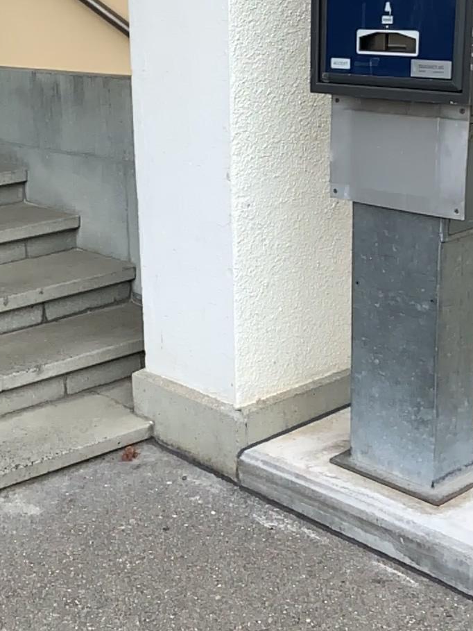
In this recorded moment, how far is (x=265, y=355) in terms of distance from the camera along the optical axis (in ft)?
10.2

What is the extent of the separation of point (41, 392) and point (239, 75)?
3.97ft

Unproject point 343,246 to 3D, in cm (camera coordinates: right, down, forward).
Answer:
(30, -20, 316)

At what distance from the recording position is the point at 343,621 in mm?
2520

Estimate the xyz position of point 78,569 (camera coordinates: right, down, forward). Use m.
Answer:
(-0.39, 0.62, 2.72)

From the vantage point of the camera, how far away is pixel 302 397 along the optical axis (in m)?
3.17

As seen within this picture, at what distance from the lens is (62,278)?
394cm

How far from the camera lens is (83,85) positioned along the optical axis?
403 centimetres

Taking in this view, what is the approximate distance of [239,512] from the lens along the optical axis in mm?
2982

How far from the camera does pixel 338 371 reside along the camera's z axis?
10.7 feet

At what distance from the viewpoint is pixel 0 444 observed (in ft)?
10.5

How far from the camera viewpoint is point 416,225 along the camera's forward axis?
2643 millimetres

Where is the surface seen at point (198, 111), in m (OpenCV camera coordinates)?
(-0.10, -0.54, 2.94)
